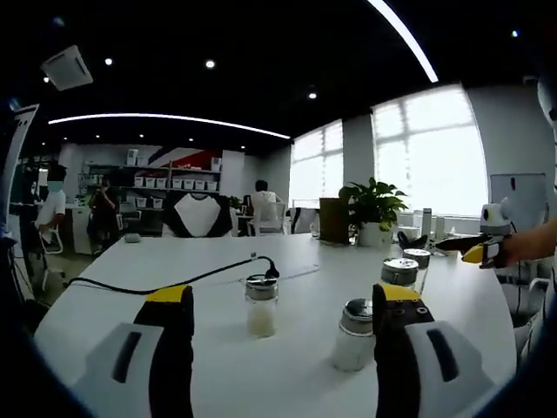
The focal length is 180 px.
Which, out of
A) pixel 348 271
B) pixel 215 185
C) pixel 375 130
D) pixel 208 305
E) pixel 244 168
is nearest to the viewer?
pixel 208 305

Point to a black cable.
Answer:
(215, 272)

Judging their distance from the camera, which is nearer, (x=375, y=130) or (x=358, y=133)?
(x=375, y=130)

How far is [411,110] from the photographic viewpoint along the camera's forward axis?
6.291ft

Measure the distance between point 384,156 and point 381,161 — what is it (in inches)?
3.68

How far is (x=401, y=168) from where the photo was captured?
2169 mm

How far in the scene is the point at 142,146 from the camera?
12.496 feet

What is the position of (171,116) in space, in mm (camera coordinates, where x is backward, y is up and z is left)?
(-2715, 1745, 2179)

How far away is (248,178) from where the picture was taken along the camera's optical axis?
214.92 inches

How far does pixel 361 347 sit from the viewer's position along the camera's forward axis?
0.447 ft

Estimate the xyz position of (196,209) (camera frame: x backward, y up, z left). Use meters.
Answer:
(-1.112, -0.017, 0.580)

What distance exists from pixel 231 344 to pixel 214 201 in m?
1.115

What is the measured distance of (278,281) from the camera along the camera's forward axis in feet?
1.431

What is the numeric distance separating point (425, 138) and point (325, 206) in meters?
2.047

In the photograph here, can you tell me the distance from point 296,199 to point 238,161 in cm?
223.6

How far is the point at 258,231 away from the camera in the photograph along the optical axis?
2.668 m

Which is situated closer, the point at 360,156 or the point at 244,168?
the point at 360,156

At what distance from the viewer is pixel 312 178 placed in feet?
12.676
